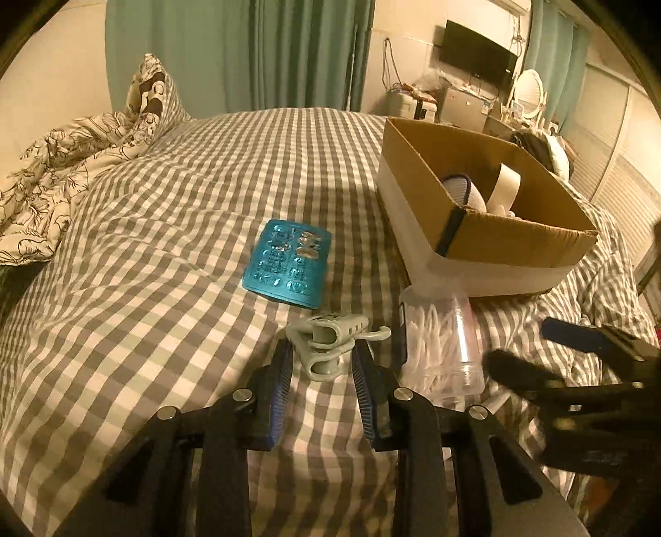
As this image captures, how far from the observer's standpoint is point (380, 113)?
1.765 meters

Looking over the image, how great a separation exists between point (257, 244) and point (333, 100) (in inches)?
84.43

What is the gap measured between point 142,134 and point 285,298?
386mm

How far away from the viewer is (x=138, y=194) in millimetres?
229

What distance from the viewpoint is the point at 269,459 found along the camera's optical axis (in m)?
0.106

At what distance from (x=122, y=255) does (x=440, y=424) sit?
0.227m

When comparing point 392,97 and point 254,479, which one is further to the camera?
point 392,97

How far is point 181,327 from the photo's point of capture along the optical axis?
127 millimetres

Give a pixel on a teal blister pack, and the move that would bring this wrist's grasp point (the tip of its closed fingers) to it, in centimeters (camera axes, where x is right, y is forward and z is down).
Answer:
(289,264), offset (-2.8, 9.8, -5.1)

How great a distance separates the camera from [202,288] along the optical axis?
0.161 metres

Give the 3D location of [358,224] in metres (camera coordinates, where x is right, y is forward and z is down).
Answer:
(0.043, 0.282, -0.066)

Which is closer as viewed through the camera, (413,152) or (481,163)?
(413,152)

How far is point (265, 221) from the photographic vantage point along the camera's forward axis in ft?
0.875

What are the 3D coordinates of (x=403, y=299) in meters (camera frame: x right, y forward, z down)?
(0.063, 0.188, 0.013)

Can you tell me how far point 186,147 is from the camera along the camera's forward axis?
0.361m

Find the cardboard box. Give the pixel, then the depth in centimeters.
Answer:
[508,244], 14.4 centimeters

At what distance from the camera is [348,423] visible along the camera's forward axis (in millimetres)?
151

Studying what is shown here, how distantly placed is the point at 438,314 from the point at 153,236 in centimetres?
26.2

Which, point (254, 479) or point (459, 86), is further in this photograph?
point (459, 86)

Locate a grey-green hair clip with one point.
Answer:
[331, 345]
